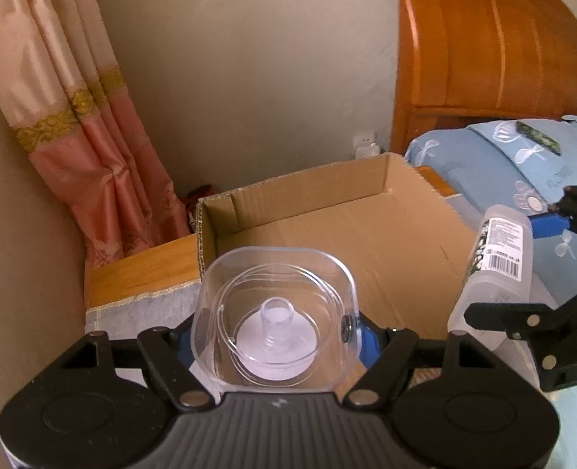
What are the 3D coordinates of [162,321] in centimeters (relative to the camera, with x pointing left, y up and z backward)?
(13.4, -9.2, -27.6)

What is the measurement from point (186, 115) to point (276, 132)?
0.906 ft

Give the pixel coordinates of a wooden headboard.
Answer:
(495, 56)

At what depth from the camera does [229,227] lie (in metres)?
0.334

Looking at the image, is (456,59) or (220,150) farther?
(220,150)

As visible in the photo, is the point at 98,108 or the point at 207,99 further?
the point at 207,99

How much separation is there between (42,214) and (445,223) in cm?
67.4

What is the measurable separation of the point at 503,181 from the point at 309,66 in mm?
597

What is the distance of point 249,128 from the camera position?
0.807 metres

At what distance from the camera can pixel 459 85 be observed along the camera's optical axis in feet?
2.032

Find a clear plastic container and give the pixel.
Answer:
[275,323]

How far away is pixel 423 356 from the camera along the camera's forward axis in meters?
0.084

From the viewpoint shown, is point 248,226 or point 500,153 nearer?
point 248,226

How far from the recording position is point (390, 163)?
1.136 ft

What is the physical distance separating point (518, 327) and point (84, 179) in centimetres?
62.7

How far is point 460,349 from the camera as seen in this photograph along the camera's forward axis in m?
0.078

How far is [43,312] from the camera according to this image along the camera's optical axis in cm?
36.9

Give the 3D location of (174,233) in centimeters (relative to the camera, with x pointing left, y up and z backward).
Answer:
(29.1, 0.5, -69.8)

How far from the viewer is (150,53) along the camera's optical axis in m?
0.570

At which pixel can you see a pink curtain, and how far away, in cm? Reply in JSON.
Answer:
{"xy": [90, 161], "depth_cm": 42.1}

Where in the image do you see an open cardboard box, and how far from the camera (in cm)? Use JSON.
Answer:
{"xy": [360, 234], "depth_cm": 33.3}
